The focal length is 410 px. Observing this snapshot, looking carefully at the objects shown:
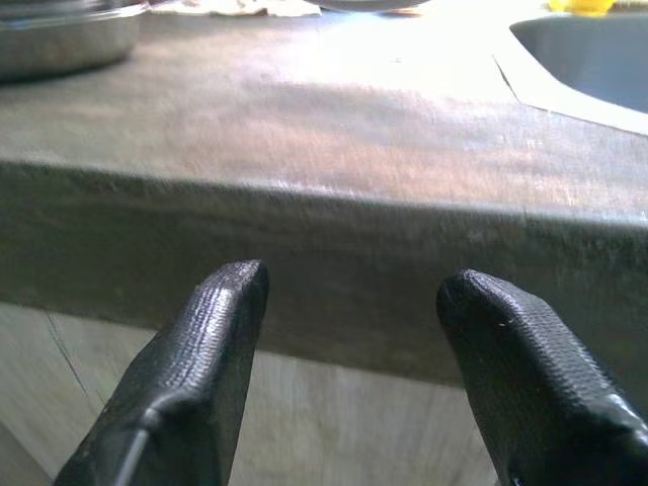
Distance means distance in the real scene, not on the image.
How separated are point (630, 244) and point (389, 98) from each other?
5.02 inches

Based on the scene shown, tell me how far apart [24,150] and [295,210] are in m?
0.107

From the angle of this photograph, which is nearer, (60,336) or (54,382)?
(60,336)

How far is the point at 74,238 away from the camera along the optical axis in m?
0.156

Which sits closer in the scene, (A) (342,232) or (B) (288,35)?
(A) (342,232)

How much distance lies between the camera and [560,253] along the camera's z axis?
116mm

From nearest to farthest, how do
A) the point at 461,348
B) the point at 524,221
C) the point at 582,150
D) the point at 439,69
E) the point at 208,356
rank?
the point at 208,356 < the point at 461,348 < the point at 524,221 < the point at 582,150 < the point at 439,69

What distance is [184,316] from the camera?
7.1 cm

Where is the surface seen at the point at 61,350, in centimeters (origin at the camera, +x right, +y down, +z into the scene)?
(-17.1, 6.9, 25.8)

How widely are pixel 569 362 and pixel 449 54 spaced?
0.283 meters

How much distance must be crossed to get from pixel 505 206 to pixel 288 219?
6.4cm

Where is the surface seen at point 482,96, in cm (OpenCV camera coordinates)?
(7.5, -7.3, 20.8)

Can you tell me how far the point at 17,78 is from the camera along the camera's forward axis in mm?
225

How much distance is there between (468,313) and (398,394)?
0.434ft

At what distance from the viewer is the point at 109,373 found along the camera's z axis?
0.860ft

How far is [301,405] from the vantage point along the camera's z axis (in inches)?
9.19

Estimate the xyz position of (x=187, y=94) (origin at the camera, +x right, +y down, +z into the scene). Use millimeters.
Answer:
(-73, -75, 209)

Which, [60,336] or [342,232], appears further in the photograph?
[60,336]

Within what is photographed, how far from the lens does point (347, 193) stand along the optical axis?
12.3cm

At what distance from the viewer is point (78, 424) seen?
328mm

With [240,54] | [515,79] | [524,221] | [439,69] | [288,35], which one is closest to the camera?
[524,221]

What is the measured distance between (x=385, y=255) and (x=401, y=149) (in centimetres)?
4.5

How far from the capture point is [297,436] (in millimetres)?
258
